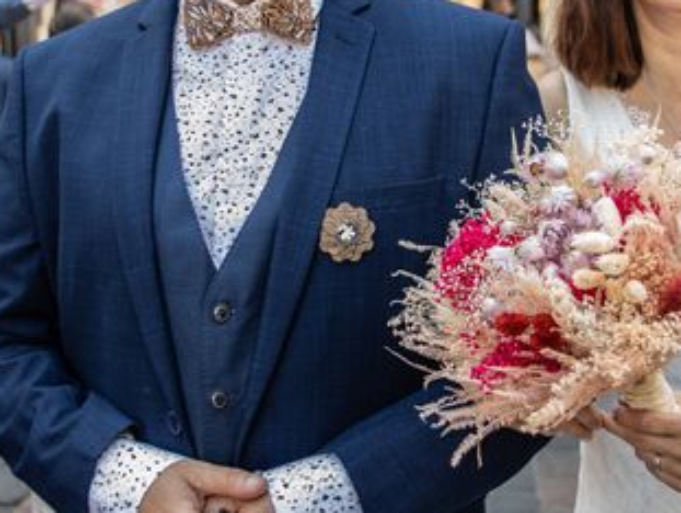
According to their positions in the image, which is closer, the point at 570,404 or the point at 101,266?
the point at 570,404

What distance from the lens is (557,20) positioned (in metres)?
2.48

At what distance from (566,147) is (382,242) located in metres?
0.34

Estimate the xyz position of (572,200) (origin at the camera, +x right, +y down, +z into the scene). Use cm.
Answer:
(29, -7, 153)

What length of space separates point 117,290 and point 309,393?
0.34m

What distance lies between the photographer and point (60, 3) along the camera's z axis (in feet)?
18.5

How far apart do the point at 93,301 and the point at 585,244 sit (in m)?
0.86

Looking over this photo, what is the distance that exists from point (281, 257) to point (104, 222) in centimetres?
30

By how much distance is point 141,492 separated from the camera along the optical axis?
72.0 inches

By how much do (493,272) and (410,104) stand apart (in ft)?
1.47

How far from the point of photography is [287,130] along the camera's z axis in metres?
1.94

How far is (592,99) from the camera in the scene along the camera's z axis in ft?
7.91

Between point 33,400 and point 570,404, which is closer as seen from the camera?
point 570,404

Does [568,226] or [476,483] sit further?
[476,483]

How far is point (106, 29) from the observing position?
211cm

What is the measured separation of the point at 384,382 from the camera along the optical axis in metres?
1.91

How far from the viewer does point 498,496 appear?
547 centimetres

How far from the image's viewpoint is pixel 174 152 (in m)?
1.97

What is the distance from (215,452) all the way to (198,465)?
65 millimetres

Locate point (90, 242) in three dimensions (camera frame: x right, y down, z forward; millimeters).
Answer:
(-381, -23, 1956)

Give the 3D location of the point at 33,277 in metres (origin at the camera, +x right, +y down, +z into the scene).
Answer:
(-0.49, 0.03, 2.07)
